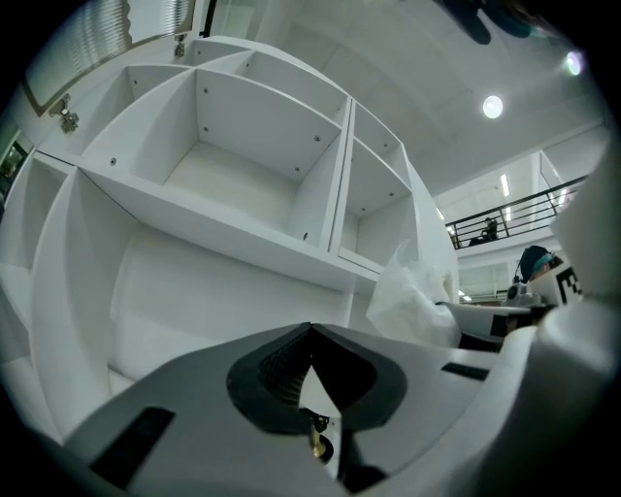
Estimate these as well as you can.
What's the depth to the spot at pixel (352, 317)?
48.7 centimeters or so.

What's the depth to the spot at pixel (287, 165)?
42.0 centimeters or so.

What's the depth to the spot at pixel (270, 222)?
42.2 centimeters or so.

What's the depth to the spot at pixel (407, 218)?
38.4 centimeters or so.

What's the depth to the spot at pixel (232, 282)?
34.5 centimeters or so.

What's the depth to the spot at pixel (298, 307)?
41.9 centimeters or so.

